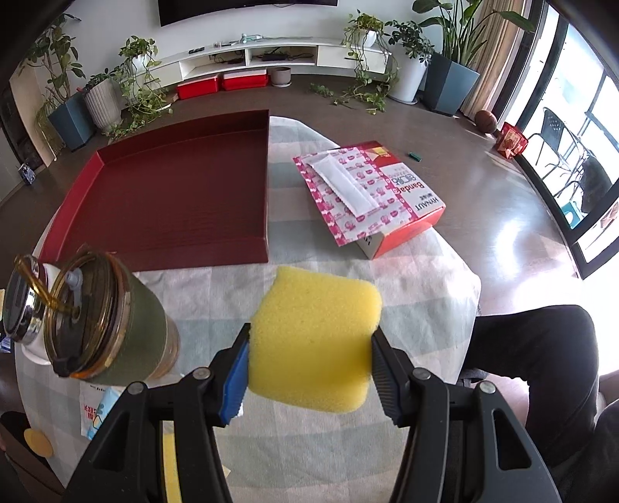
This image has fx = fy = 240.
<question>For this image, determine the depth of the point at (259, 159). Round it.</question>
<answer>It's about 30 cm away.</answer>
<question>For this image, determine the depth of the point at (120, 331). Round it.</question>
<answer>It's about 10 cm away.</answer>
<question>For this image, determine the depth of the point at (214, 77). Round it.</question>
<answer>It's about 126 cm away.</answer>
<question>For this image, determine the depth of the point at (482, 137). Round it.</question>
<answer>It's about 144 cm away.</answer>
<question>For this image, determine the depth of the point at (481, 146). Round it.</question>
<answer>It's about 135 cm away.</answer>
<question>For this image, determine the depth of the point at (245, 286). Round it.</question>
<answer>It's about 22 cm away.</answer>
